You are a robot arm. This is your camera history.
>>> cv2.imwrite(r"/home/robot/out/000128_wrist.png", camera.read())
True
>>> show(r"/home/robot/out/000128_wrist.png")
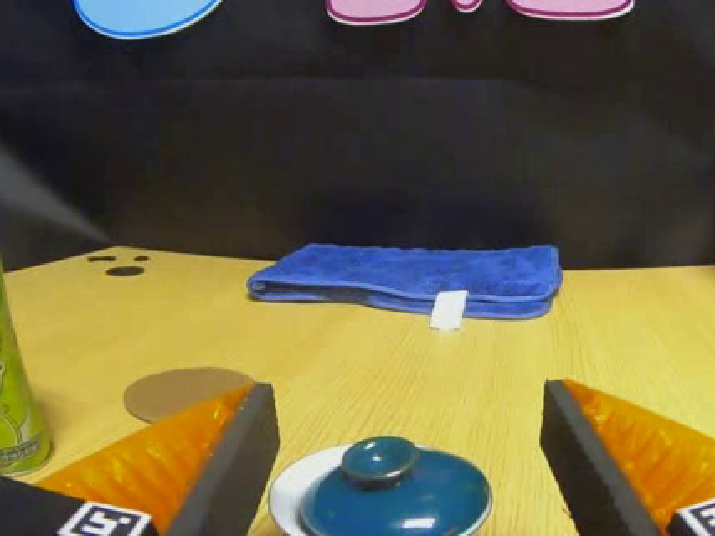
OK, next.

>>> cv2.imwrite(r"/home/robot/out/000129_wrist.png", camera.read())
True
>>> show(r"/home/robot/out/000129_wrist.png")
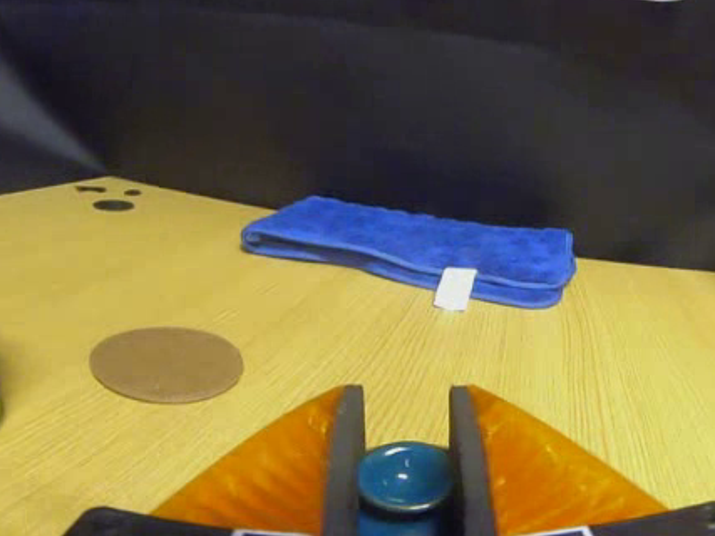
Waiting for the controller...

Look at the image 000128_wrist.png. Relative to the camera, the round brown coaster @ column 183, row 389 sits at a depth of 0.386 meters.
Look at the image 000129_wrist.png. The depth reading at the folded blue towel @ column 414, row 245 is 0.622 meters.
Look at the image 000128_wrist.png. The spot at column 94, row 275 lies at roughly 0.737 meters from the camera.
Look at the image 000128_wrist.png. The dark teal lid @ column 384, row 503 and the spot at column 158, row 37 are 0.737 meters apart.
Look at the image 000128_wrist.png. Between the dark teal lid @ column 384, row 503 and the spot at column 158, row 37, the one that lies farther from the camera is the spot at column 158, row 37.
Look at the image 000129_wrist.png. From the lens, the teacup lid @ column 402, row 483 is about 0.110 meters away.
